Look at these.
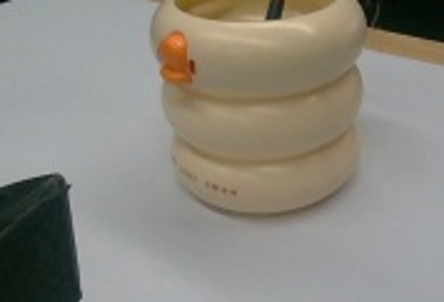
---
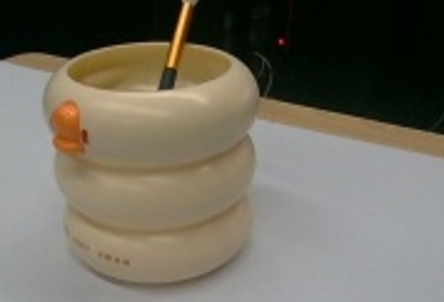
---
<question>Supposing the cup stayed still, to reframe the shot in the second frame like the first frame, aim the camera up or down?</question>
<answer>Down.</answer>
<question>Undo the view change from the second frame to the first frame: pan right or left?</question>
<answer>Right.</answer>
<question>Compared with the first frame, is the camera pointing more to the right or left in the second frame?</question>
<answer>Right.</answer>
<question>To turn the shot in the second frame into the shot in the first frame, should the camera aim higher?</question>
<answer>No.</answer>
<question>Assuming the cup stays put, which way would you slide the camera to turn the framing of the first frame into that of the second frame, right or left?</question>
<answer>Right.</answer>
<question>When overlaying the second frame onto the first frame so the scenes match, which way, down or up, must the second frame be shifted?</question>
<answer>Up.</answer>
